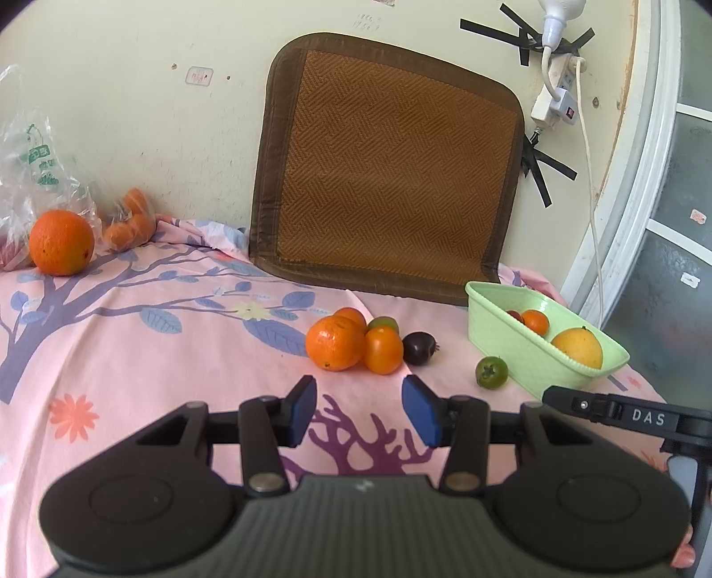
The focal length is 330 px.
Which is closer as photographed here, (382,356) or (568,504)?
(568,504)

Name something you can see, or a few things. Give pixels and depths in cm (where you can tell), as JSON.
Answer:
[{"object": "woven mat", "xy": [382, 170], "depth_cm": 41.9}, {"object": "big orange", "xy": [62, 242]}, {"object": "plastic bag", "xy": [31, 146]}, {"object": "orange tomato", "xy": [382, 349], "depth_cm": 23.1}, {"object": "dark tomato", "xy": [419, 347], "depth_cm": 26.0}, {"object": "pink tablecloth", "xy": [147, 355], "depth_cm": 18.0}]

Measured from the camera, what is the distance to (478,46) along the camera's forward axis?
0.36 metres

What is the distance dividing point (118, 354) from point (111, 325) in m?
0.04

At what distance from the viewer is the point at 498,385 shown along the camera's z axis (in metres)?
0.26

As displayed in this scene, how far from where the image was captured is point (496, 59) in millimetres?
382

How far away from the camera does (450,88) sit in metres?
0.38

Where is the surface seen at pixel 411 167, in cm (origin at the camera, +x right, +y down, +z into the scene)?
(6.6, -19.1, 42.7)

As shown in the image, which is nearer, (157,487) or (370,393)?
(157,487)

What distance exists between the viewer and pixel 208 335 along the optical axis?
22.2 centimetres

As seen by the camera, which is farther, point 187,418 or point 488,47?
point 488,47

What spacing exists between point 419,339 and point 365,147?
0.903 ft

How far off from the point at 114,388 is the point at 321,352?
136 millimetres

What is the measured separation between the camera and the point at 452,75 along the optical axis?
1.220 feet

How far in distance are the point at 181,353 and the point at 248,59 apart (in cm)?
36.1

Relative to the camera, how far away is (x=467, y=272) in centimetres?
51.2

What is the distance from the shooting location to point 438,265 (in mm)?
497

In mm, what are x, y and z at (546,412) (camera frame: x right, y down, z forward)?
(55, 32, 85)
